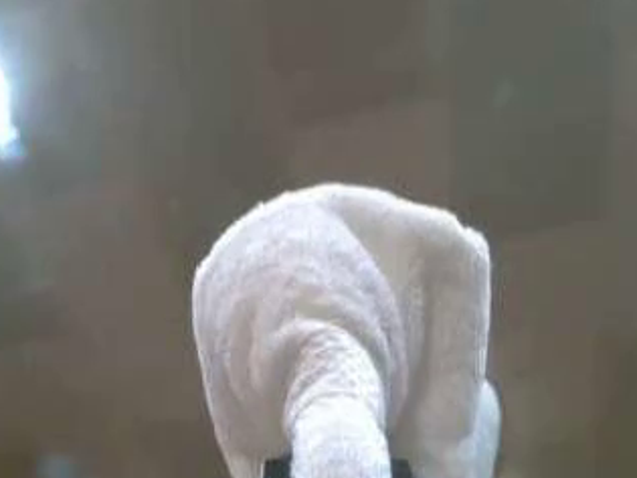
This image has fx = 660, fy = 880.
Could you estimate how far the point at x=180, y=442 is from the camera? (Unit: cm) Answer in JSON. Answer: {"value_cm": 170.3}
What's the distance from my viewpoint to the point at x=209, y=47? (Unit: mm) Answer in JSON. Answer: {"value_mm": 1110}
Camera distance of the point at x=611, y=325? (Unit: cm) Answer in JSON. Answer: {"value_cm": 145.7}
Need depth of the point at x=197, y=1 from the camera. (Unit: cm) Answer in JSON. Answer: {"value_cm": 106.7}
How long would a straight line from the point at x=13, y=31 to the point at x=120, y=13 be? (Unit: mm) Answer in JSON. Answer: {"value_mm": 189}
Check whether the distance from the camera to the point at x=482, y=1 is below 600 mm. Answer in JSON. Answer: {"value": false}
